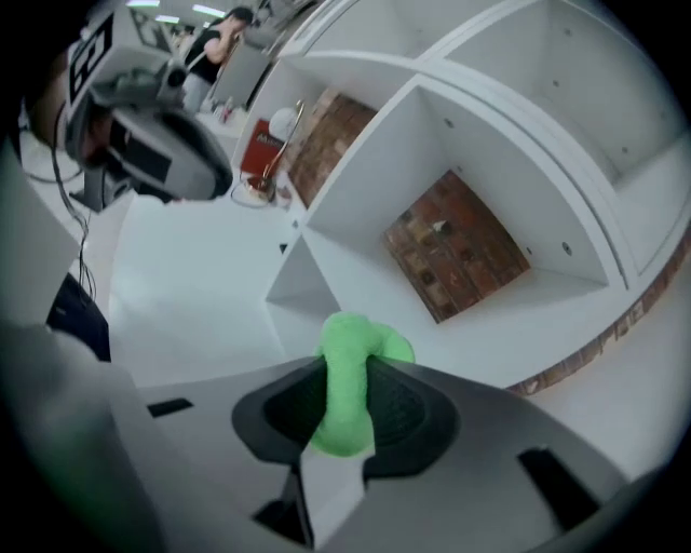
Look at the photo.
depth to the cloth at <347, 380> ... 8.7 centimetres
distance from camera to the surface at <389, 379> ... 7.5 centimetres
the cloth at <347, 380> to the surface at <276, 251> dist ... 51.8 centimetres
depth reading for the surface at <290, 325> ... 38.8 centimetres
sensor-to-surface at <228, 333> distance ... 29.7 centimetres
the surface at <279, 164> camera distance ... 71.2 centimetres
Euclidean the surface at <290, 325>–the surface at <389, 379> ... 36.1 centimetres
